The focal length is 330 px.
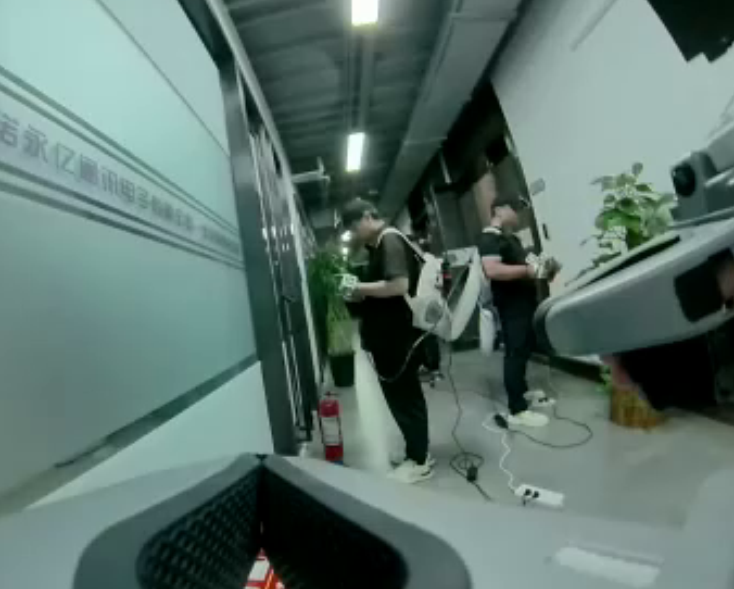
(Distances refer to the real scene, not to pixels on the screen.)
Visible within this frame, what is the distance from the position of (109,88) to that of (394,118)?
4.752m

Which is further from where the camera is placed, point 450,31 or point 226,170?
point 450,31

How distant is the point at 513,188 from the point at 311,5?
10.958ft

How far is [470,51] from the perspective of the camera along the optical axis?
2.986 m

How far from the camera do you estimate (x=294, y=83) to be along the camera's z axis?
3.184 metres

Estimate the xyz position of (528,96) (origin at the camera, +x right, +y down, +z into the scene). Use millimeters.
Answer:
(1919, -2130, 3407)

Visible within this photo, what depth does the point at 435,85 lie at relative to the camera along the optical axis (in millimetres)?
3541

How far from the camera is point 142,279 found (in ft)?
1.929

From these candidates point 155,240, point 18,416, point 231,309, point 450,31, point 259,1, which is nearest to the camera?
point 18,416

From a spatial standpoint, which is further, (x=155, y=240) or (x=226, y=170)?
(x=226, y=170)

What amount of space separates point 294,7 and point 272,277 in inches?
89.87

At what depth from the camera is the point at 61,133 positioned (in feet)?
1.178

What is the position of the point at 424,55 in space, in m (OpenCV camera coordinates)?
(0.776, -2.563, 3.249)

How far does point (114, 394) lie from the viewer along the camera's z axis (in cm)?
43.6

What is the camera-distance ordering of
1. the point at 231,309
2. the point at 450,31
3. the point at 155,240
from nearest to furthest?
1. the point at 155,240
2. the point at 231,309
3. the point at 450,31

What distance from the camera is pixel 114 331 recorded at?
465 millimetres

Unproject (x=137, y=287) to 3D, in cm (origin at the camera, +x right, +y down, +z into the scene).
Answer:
(-47.1, -1.4, 56.8)

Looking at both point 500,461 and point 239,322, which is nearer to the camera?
point 239,322

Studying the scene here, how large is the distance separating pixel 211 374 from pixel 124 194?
1.950 ft

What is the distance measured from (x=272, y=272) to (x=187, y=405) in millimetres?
1023

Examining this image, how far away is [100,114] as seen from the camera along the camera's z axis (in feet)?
1.559

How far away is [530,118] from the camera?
3524 mm

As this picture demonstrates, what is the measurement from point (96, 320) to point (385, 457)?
2.223 meters
